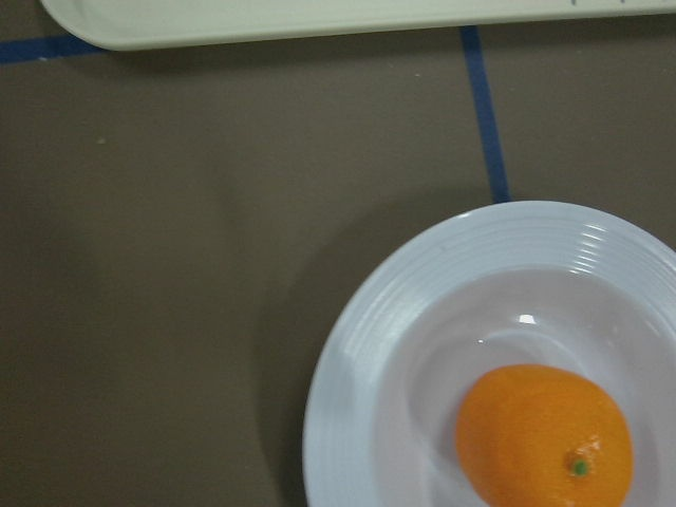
Q: How far into the scene is the surface at column 294, row 231, counting from the camera (centimetres)?
A: 23.5cm.
Q: Depth to the surface at column 669, row 252, please. [centimetres]
A: 23.0cm.
Q: Estimate the camera's range to the surface at column 459, row 75. [centimetres]
A: 24.7cm.
Q: Work out how far the surface at column 171, row 482 is from the camera's viewpoint. [centimetres]
A: 22.5cm.
Q: I'd like the distance from the camera to the surface at column 413, row 231. [centimetres]
A: 24.5cm.
Q: What's the spatial distance between the surface at column 171, row 487 and the surface at column 294, row 231 (centimetres)?
A: 13.1cm.
Q: I want to know how far the surface at column 163, row 432 is from the camera. [centimetres]
A: 22.5cm.
